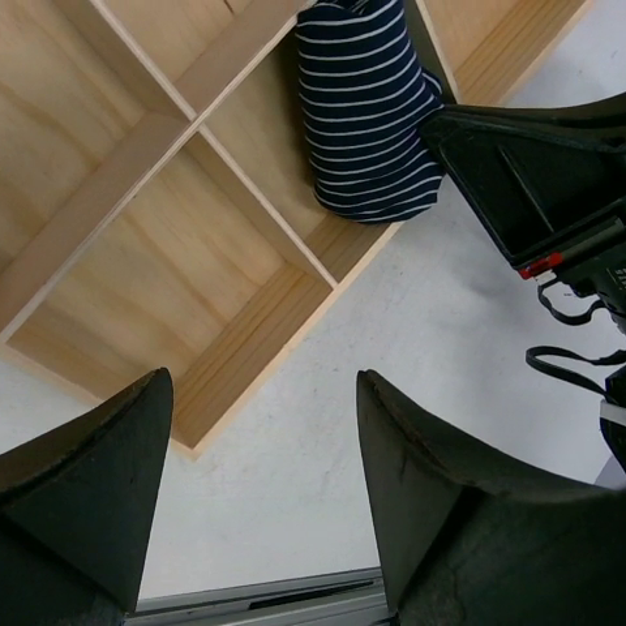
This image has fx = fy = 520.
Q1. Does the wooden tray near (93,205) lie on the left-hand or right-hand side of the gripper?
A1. The wooden tray near (93,205) is positioned to the gripper's left.

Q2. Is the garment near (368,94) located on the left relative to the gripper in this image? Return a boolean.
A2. false

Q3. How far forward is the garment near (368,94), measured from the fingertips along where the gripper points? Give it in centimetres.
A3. Only counting the approach direction, the garment near (368,94) is forward of the fingertip plane by 13.0 cm.

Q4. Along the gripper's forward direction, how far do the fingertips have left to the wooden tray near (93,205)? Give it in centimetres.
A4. Measured along the approach axis, the fingertips are short of the wooden tray near (93,205) by 7.7 cm.

